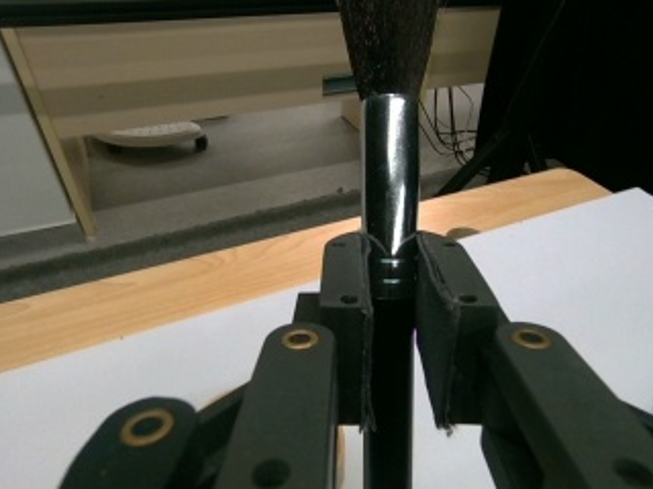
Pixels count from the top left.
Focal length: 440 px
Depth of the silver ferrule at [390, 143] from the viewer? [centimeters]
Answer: 8.7 cm.
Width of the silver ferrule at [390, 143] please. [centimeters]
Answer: 1.1 cm.
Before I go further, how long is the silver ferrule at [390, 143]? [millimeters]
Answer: 40 mm.
